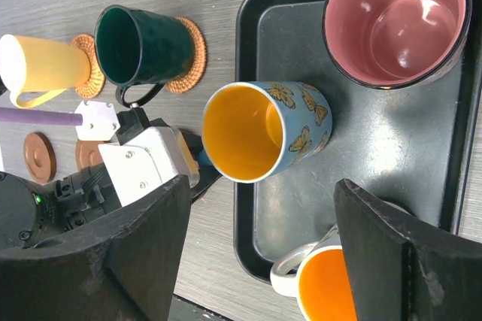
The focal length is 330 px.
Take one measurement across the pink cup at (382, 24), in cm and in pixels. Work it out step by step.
Actual size ≈ 8.6 cm
Edges: (323, 24), (468, 24)
Size in pixels = 468 − 323 = 145 px
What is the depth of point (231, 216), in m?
0.44
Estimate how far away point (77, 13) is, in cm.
54.5
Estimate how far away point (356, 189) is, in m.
0.12
